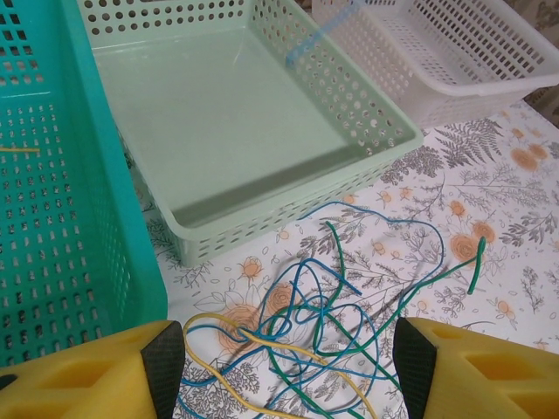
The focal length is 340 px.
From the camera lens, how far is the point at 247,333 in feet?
0.888

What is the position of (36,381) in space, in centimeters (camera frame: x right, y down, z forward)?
(-4.5, 3.1, 6.2)

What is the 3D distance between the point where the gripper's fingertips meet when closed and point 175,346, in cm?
3.0

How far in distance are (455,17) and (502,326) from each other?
48.8cm

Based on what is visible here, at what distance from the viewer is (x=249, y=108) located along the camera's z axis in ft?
1.349

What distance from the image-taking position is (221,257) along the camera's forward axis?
0.307 metres

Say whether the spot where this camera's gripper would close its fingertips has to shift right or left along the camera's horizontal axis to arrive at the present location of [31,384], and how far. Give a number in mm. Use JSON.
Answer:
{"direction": "left", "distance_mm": 47}

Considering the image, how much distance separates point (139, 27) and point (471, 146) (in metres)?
0.466

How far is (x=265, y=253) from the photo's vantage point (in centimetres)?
31.8

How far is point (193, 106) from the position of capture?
39.3 centimetres

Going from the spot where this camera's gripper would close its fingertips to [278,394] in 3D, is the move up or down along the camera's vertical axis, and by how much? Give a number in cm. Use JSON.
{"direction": "down", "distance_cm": 10.7}

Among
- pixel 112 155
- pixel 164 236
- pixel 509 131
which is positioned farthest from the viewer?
pixel 509 131

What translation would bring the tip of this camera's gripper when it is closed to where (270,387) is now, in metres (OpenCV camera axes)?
(-0.011, 0.101, 0.165)

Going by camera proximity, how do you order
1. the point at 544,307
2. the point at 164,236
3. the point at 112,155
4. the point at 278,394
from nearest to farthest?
the point at 112,155, the point at 278,394, the point at 164,236, the point at 544,307

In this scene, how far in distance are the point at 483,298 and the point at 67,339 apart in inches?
14.74

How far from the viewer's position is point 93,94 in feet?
0.774

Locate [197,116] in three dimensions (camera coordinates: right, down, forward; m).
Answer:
(-0.096, -0.107, 0.387)

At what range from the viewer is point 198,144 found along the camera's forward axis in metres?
0.366

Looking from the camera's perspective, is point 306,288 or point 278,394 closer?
point 278,394

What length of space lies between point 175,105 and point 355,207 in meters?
0.235

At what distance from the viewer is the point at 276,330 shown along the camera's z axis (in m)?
0.283

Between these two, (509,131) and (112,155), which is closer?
(112,155)

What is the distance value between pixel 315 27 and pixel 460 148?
25.4 cm

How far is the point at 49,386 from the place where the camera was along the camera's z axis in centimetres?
6.2

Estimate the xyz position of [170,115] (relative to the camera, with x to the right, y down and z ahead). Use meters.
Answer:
(-0.125, -0.105, 0.378)

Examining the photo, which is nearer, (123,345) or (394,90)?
(123,345)

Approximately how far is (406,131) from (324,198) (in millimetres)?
107
